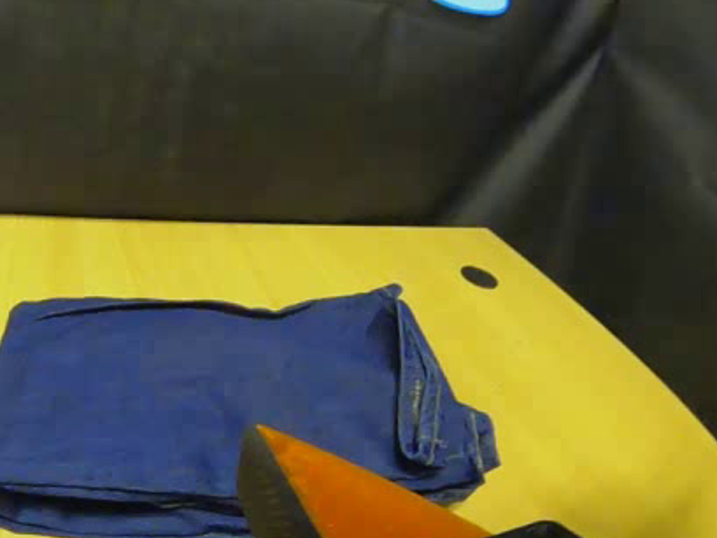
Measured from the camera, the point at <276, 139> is 61.1 centimeters away.
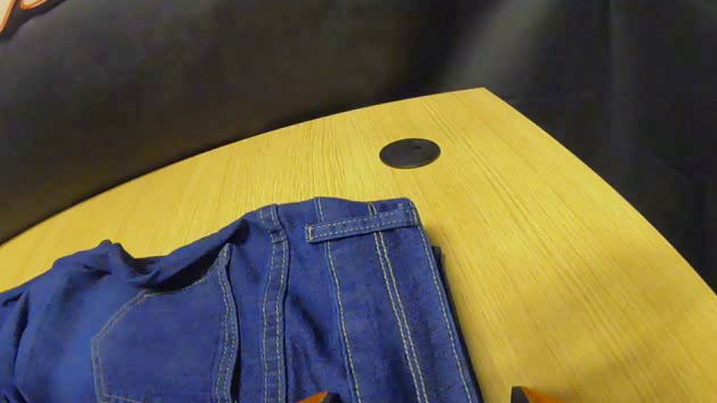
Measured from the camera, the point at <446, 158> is 30.7 centimeters away.
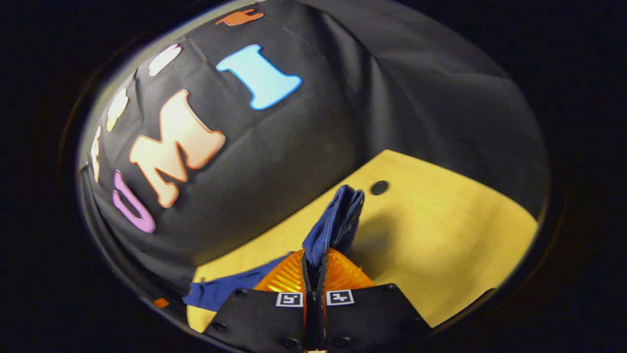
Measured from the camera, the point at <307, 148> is 45.4 centimeters away.
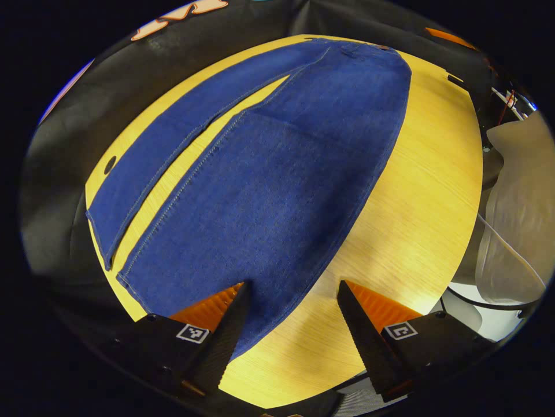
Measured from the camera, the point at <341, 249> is 15.0 centimeters away.
